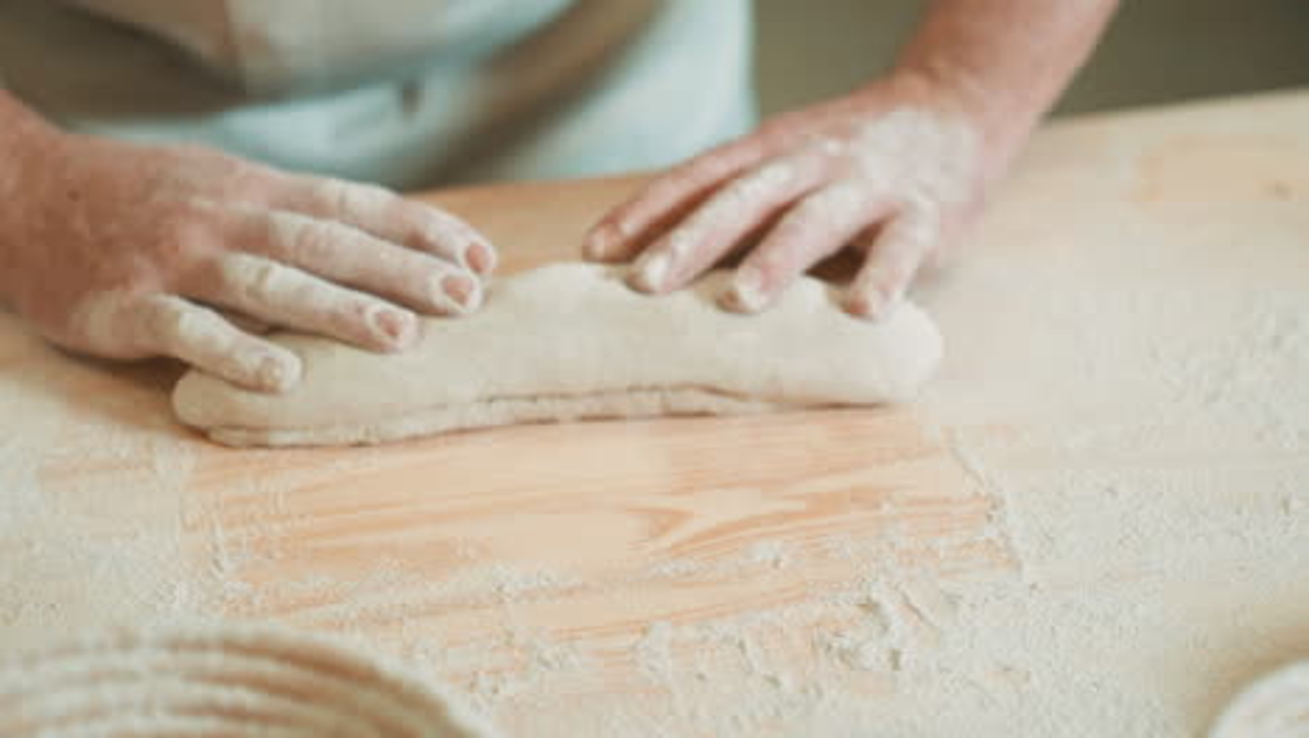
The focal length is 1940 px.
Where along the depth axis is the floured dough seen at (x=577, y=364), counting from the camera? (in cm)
76.1
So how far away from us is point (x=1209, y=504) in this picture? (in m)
0.730
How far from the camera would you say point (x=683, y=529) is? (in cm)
72.1
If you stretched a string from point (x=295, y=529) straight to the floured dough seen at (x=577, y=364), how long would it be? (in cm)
12.6
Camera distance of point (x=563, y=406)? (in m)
0.770
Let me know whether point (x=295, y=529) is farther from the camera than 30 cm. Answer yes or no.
Yes
